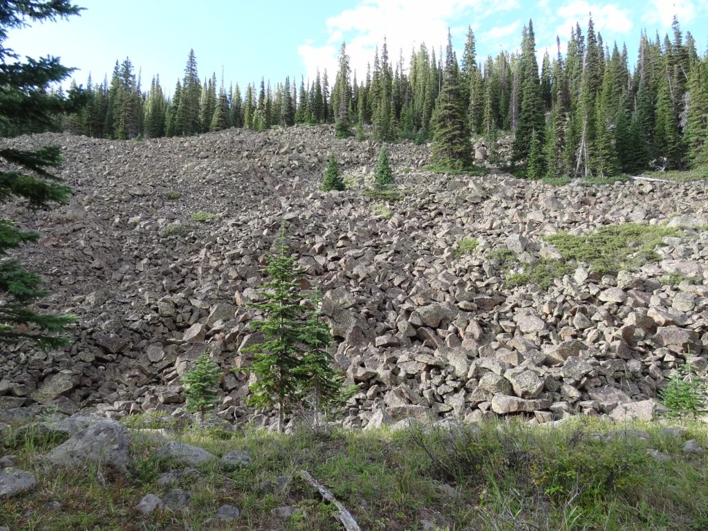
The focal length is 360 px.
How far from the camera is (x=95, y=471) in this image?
455 centimetres

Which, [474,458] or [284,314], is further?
[284,314]

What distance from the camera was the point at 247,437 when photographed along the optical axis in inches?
276

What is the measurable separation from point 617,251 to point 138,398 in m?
20.4

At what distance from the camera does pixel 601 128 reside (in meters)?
37.9

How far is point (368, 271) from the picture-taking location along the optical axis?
17.4 meters

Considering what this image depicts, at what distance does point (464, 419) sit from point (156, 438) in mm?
6753

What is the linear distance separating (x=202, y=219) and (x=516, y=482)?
23.3 meters

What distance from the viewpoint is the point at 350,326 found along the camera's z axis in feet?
46.7

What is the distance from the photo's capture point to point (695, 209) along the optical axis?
2025cm

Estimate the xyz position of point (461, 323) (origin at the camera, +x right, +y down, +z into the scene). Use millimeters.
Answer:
(4161, 2261, 14078)

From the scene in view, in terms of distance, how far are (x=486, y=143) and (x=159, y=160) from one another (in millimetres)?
40409

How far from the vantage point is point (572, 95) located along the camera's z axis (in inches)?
2638

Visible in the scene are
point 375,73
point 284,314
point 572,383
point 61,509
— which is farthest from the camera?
point 375,73

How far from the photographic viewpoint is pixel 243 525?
3973 millimetres

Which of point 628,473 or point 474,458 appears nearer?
point 628,473

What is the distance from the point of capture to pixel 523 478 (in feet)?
15.9

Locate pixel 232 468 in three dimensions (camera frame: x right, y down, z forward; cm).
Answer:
(-174, 290, 520)

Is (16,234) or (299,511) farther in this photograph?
(16,234)

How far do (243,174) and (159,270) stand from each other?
16956mm

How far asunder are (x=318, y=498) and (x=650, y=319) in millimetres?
12929

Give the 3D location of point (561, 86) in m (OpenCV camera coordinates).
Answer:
(38.59, -33.20, 67.56)

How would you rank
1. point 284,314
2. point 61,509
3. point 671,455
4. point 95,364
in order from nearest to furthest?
1. point 61,509
2. point 671,455
3. point 284,314
4. point 95,364
